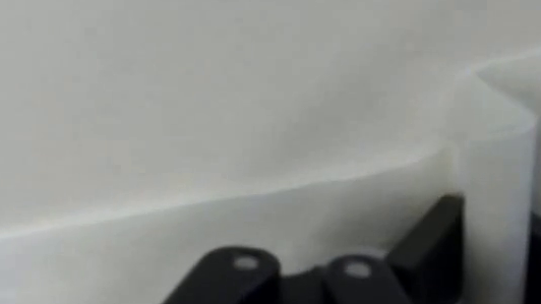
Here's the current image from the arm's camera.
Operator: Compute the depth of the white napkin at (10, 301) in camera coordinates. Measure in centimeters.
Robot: about 16.8 cm
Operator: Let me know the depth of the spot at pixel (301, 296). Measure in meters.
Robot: about 0.128 m
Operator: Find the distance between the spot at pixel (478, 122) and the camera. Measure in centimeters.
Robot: about 15.3 cm
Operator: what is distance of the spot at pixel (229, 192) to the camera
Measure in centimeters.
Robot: about 16.4 cm
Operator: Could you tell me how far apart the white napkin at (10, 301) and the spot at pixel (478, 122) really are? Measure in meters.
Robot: about 0.108 m
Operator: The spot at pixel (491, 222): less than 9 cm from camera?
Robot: no
